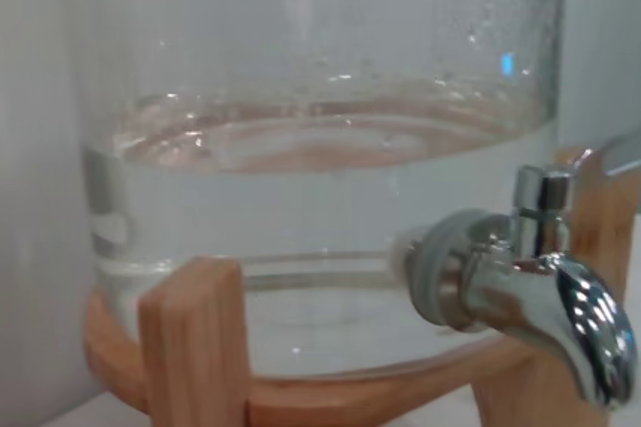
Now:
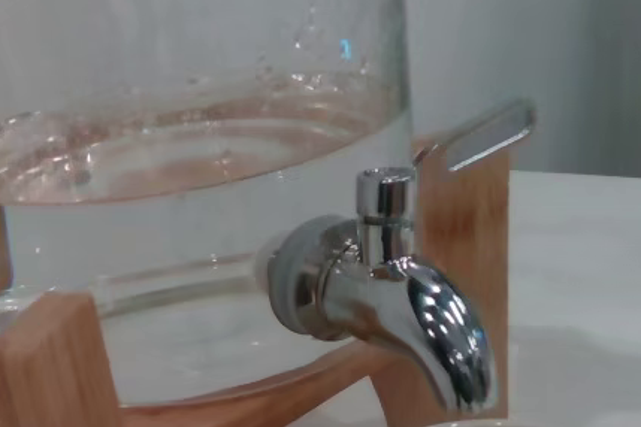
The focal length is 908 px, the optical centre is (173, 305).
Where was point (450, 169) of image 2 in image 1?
[607, 173]
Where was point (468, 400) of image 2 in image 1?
[610, 399]
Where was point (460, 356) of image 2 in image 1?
[608, 353]
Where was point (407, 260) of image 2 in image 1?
[558, 256]
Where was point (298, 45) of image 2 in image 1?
[471, 38]
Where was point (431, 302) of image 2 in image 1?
[581, 297]
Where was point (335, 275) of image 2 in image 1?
[482, 266]
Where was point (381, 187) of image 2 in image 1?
[543, 181]
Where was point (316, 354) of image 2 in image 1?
[441, 347]
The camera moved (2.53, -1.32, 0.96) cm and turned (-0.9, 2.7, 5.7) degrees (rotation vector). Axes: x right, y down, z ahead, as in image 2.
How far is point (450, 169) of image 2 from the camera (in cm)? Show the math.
Match in image 1: (607, 173)
Lens distortion: small
With the camera's turn undone = (607, 173) rotated by (0.9, -2.7, -5.7) degrees = (541, 122)
Shift in x = 541 − 450 = 91 px
Pixels from centre = 541 − 173 = 368 px
Depth = (focal length × move right − pixels from centre × move ahead) ÷ shift = (908 × 2.53 − 368 × 0.96) ÷ 91 = (2297.24 − 353.28) ÷ 91 = 1943.96 ÷ 91 = 21.4 cm
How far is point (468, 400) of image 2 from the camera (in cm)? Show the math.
Match in image 1: (610, 399)
Lens distortion: small
With the camera's turn undone = (610, 399) rotated by (0.9, -2.7, -5.7) degrees = (564, 342)
Shift in x = 564 − 468 = 96 px
Pixels from centre = 564 − 173 = 391 px
Depth = (focal length × move right − pixels from centre × move ahead) ÷ shift = (908 × 2.53 − 391 × 0.96) ÷ 96 = (2297.24 − 375.36) ÷ 96 = 1921.88 ÷ 96 = 20.0 cm
